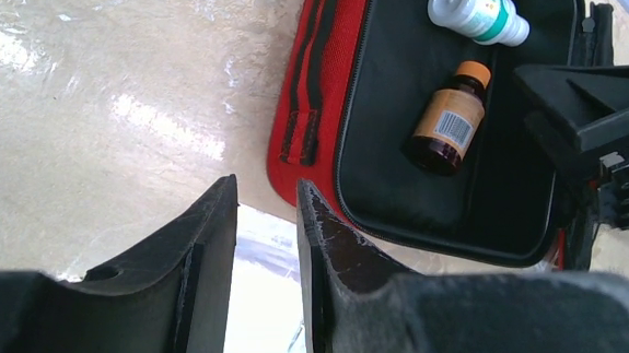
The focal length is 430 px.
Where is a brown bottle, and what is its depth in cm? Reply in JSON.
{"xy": [439, 144], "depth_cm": 33.8}
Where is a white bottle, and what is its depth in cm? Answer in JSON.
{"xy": [463, 6], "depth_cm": 34.9}
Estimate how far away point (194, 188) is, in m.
0.282
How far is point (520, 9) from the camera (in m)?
0.395
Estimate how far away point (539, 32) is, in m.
0.385
